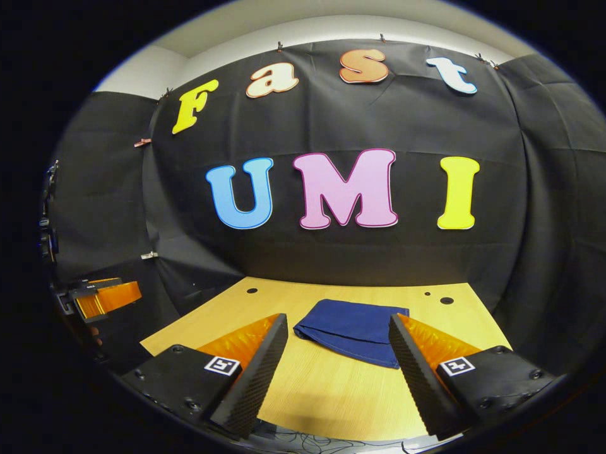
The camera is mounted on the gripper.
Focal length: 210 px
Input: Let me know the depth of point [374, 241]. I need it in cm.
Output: Approx. 71.2 centimetres
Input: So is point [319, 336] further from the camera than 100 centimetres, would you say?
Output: No
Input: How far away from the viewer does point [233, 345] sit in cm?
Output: Approx. 9.4 centimetres
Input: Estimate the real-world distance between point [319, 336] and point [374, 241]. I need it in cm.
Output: Approx. 44.0 centimetres
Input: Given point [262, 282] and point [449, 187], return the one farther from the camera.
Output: Point [262, 282]
